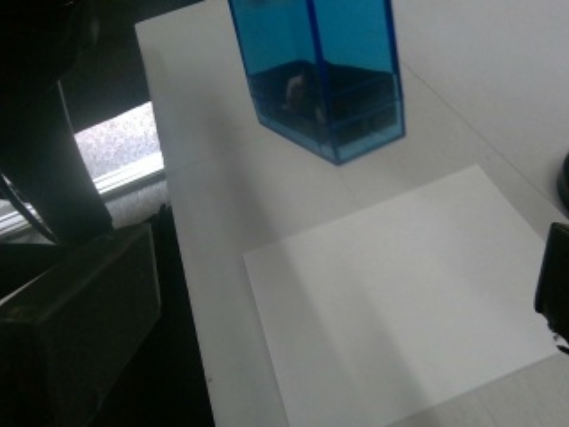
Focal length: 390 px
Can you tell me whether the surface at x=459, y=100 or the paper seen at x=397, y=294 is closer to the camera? paper seen at x=397, y=294
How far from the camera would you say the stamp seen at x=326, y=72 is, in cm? 8.3
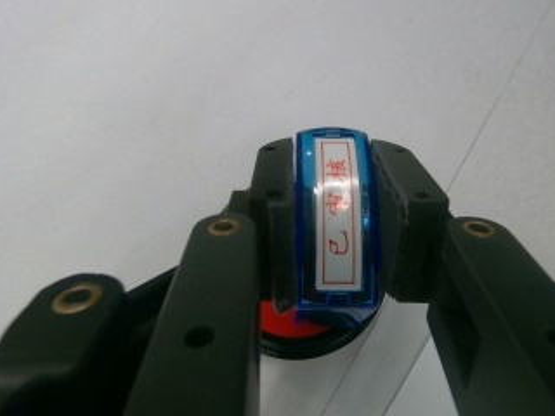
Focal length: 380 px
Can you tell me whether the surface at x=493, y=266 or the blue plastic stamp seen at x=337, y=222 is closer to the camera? surface at x=493, y=266
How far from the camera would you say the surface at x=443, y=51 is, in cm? 18.9
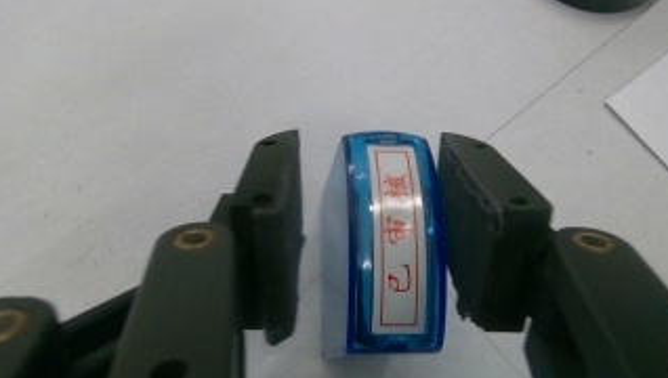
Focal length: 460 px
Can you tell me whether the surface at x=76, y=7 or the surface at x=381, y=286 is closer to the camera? surface at x=381, y=286
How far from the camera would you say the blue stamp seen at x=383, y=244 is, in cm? 9.3
